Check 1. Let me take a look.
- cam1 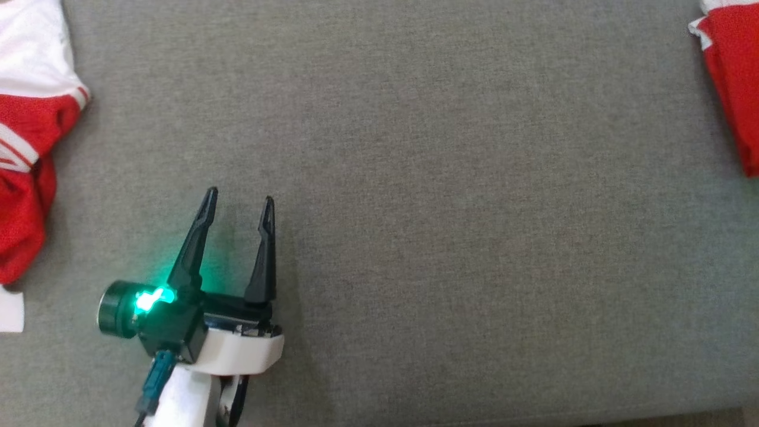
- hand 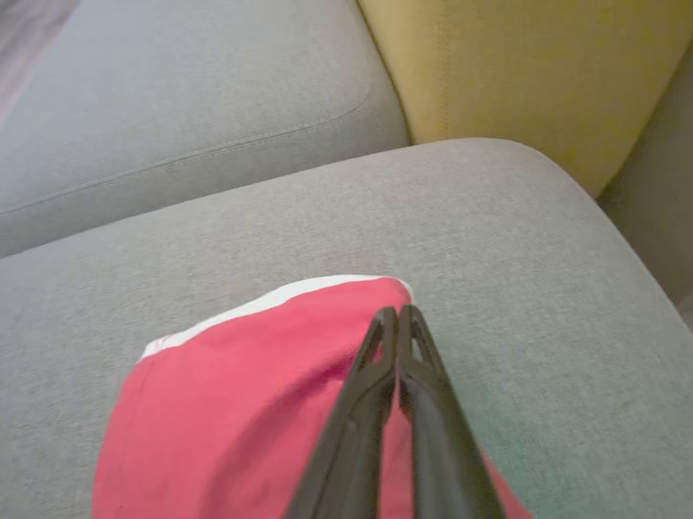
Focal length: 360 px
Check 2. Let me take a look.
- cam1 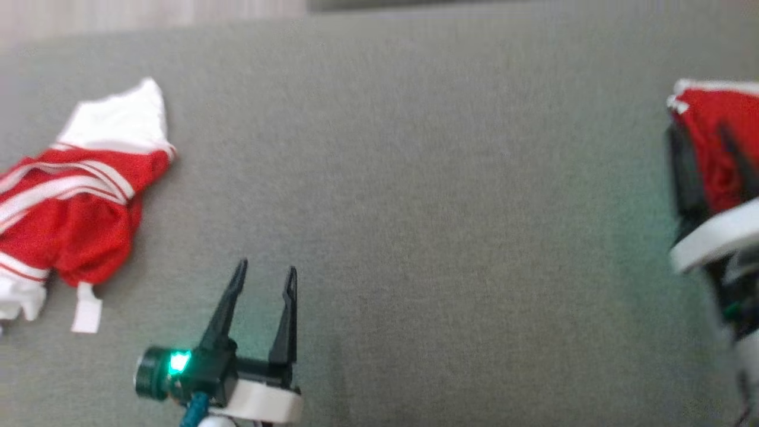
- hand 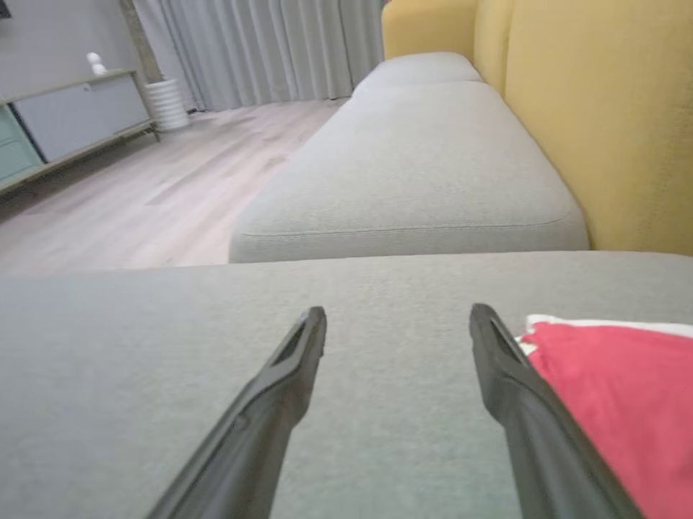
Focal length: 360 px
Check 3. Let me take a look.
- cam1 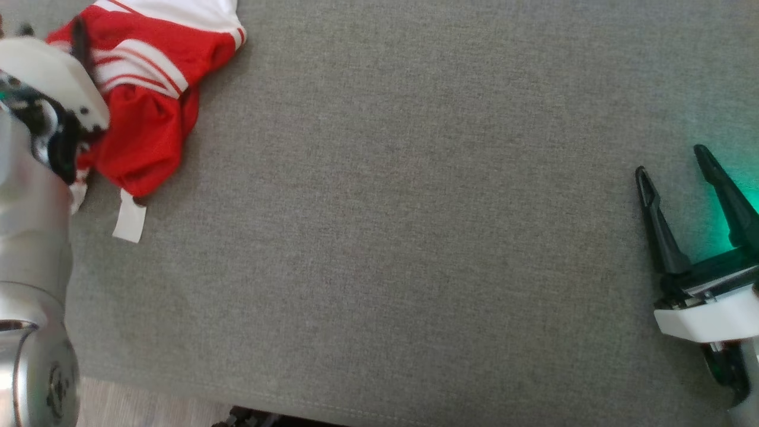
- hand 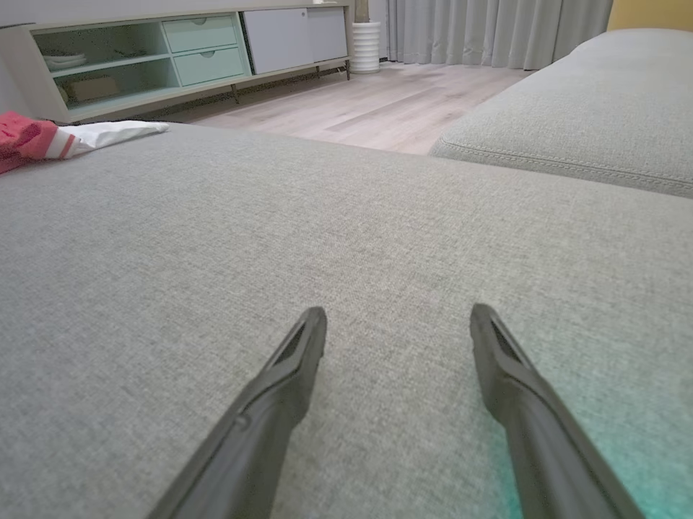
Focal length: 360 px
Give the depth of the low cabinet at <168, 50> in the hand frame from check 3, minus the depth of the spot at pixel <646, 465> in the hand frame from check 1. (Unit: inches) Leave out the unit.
68.7
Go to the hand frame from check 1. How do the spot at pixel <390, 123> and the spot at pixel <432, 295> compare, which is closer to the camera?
spot at pixel <432, 295>
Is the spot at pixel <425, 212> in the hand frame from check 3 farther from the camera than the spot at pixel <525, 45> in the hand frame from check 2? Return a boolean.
False
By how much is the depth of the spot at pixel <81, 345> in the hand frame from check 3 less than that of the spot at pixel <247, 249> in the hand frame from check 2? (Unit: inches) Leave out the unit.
17.4
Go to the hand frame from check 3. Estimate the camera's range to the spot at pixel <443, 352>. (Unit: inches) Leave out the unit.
4.1
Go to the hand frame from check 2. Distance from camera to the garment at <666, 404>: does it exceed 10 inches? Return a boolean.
False
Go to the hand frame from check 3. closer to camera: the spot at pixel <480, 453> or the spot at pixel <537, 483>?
spot at pixel <537, 483>
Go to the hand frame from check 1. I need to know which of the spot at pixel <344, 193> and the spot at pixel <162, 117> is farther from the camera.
spot at pixel <162, 117>
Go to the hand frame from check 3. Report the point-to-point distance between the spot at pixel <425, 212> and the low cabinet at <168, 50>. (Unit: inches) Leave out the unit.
85.4
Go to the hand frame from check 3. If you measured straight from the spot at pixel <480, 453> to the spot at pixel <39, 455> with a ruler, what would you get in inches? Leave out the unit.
4.5
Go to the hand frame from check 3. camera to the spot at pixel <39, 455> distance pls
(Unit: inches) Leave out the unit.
3.8
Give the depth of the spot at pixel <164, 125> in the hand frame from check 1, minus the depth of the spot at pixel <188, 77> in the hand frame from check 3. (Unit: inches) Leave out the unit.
-60.7
